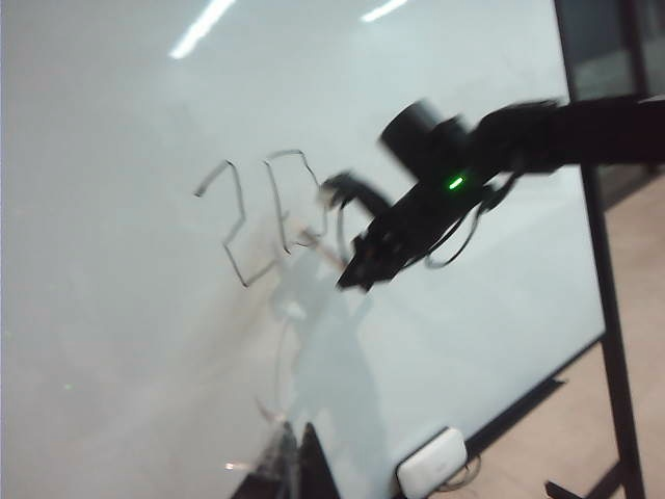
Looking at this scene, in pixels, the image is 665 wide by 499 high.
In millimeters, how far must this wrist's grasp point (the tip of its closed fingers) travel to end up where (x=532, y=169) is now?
367

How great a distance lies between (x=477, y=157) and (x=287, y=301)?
30.6cm

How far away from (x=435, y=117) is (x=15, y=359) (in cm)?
46.9

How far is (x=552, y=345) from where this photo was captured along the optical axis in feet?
2.99

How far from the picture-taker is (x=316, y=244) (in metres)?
0.63

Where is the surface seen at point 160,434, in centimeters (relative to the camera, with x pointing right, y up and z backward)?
(-20.5, -20.8, -53.8)

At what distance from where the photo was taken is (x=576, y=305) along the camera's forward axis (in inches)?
37.21

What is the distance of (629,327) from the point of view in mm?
2214

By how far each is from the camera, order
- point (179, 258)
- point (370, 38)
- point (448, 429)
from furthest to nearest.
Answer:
point (448, 429), point (370, 38), point (179, 258)

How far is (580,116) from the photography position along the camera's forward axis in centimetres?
37.2

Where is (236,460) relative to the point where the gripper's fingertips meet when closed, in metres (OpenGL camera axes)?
(-0.121, -0.222, -0.493)

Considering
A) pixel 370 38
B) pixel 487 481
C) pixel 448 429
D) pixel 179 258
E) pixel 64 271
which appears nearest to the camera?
pixel 64 271

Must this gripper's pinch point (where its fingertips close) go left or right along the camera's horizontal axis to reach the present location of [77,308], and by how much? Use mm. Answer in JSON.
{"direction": "left", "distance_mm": 261}

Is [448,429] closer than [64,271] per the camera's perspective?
No

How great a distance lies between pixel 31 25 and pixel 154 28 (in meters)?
0.11

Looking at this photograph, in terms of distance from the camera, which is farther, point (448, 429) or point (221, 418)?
point (448, 429)

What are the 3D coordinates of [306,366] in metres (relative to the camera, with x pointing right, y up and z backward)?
(-0.047, -0.155, -0.630)

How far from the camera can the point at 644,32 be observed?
3.63m

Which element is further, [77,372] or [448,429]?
[448,429]

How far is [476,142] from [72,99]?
1.291 ft

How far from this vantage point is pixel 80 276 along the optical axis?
485 mm

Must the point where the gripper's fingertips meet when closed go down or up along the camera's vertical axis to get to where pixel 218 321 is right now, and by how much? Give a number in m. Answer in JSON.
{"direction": "down", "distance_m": 0.047}

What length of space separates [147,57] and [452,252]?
50.5cm

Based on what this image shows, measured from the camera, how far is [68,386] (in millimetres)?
486

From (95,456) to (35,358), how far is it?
0.12m

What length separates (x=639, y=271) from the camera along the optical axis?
2.70 metres

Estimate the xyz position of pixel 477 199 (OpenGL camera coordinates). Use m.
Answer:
(0.127, 0.048, -0.441)
